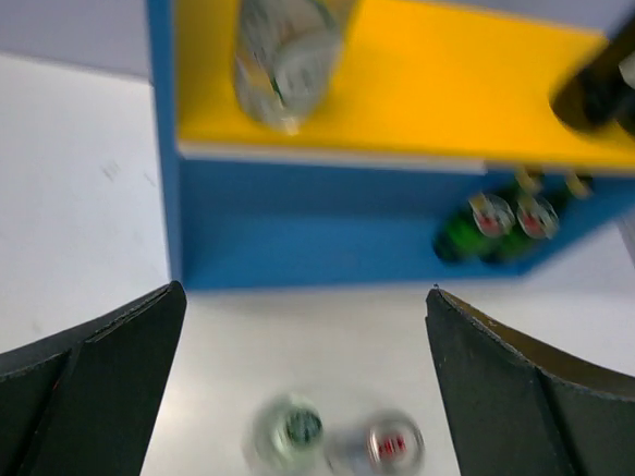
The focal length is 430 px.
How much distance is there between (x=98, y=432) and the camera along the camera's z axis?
94 millimetres

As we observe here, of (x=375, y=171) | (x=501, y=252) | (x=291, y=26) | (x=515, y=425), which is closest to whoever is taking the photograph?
(x=515, y=425)

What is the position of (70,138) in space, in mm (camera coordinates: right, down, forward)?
(-330, -132, 569)

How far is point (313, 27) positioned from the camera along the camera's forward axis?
235mm

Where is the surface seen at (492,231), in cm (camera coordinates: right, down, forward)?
(21.8, -0.8, 52.6)

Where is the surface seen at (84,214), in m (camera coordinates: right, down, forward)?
(-0.286, -0.029, 0.523)

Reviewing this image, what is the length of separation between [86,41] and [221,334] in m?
0.454

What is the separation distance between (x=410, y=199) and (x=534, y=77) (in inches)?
10.55

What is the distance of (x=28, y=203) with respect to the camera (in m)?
0.512

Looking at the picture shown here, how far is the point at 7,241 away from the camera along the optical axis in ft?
1.585

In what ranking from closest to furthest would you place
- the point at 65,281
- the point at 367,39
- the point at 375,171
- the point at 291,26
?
the point at 291,26, the point at 367,39, the point at 65,281, the point at 375,171

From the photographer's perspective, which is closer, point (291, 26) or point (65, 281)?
point (291, 26)

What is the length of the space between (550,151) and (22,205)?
575mm

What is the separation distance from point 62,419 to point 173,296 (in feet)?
0.205

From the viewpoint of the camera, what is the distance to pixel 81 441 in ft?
0.286

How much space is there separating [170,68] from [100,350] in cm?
18.0

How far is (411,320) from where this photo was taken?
1.856 ft

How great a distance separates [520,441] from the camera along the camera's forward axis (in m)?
0.079

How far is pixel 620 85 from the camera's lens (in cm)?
34.9

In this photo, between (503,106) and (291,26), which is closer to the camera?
(291,26)

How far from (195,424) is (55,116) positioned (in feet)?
1.475

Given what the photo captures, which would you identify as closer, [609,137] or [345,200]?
[609,137]

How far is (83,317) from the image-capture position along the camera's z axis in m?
0.465
